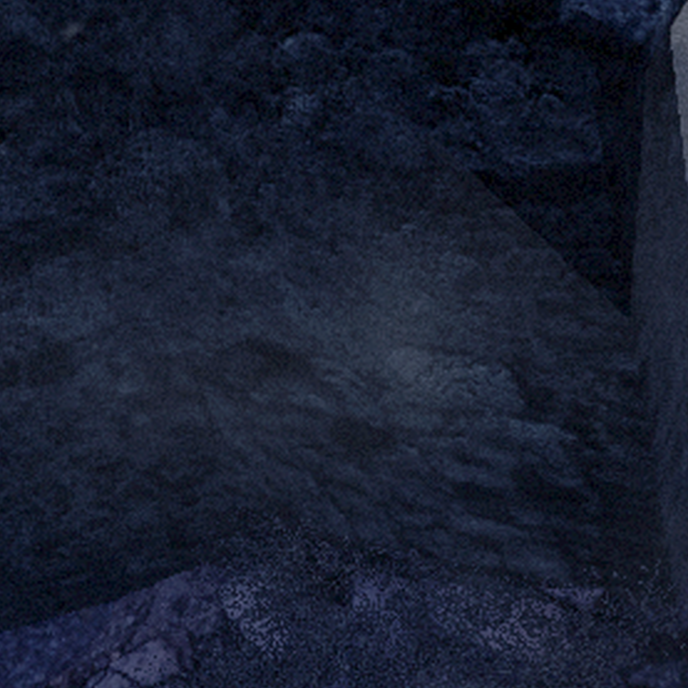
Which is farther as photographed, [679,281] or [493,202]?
[679,281]

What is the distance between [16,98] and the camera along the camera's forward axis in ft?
8.06

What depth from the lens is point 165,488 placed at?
3.44 m

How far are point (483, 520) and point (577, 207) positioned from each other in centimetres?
124

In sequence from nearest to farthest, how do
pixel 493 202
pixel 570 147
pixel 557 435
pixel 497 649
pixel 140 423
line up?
pixel 570 147 < pixel 493 202 < pixel 557 435 < pixel 497 649 < pixel 140 423

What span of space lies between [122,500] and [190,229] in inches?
58.3

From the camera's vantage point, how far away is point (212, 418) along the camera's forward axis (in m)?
3.19

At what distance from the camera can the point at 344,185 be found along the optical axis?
2.18m

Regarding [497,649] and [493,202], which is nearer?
[493,202]

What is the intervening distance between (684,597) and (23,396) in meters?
2.39

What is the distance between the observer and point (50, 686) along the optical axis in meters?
3.41

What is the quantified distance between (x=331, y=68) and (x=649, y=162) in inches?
32.4

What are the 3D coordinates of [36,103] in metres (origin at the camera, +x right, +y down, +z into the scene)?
(-1.02, -0.80, 2.46)

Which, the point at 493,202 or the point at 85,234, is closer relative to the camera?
the point at 493,202

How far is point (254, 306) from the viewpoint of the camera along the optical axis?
263 cm

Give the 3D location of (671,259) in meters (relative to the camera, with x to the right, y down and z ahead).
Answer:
(0.85, -0.23, 2.38)

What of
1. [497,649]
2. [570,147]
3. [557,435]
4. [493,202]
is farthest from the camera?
[497,649]

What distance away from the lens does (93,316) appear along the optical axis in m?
2.93

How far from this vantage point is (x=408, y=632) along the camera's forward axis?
2.92 meters

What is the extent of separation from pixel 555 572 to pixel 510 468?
463 millimetres

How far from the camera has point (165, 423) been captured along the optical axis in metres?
3.26

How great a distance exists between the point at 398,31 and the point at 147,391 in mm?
1835

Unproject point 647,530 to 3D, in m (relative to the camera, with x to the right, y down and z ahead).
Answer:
(0.83, 0.53, 2.52)
